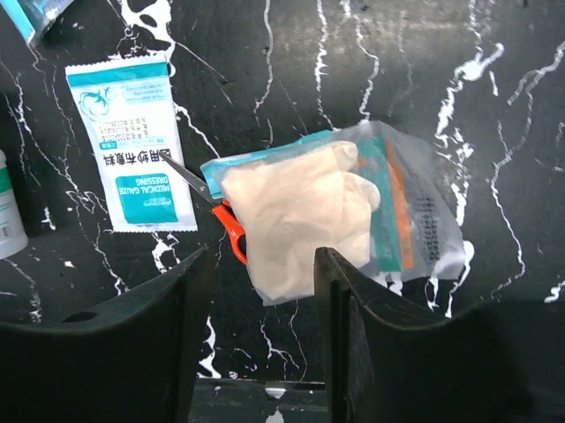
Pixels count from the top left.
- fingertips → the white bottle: 177 mm
